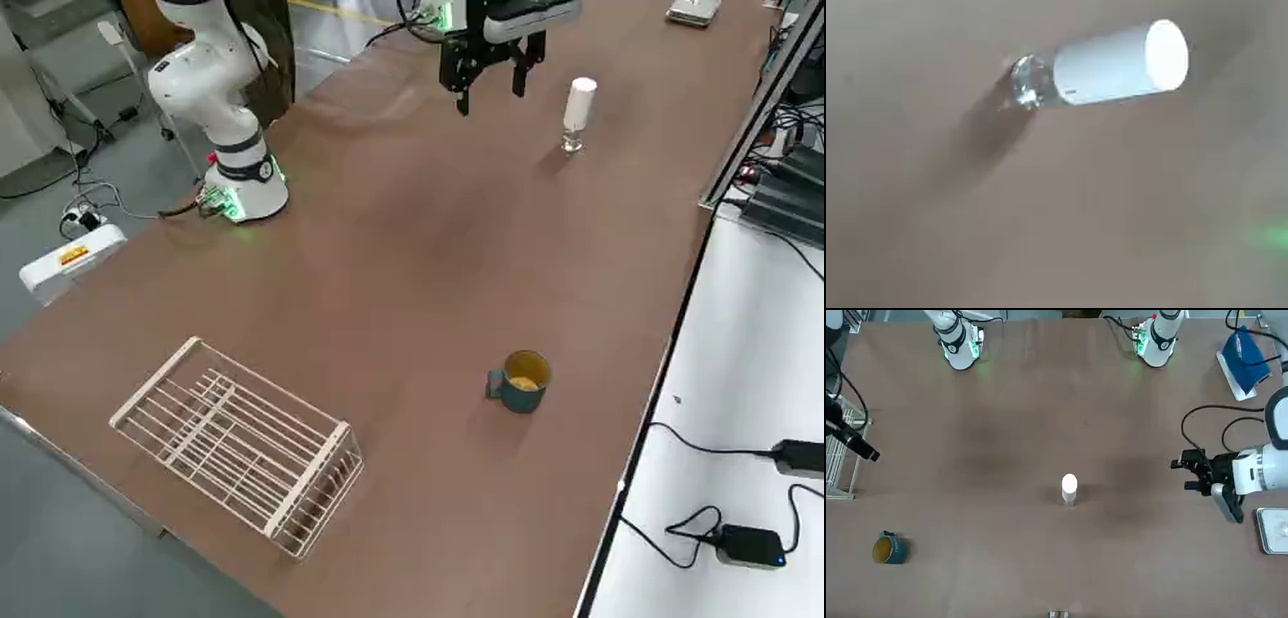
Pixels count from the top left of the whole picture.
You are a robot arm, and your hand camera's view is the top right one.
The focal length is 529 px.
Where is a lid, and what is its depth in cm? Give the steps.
Pixel: (1169, 56)
Edges: (1167, 21), (1167, 90)
Apparent span = 90 - 21 = 69 px
Actual span: about 5.9 cm
Distance from the camera = focal length * actual span / apparent span = 529 * 5.9 / 69 = 45.2 cm
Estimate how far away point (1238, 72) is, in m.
0.866
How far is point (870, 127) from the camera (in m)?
0.478
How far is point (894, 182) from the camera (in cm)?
49.0
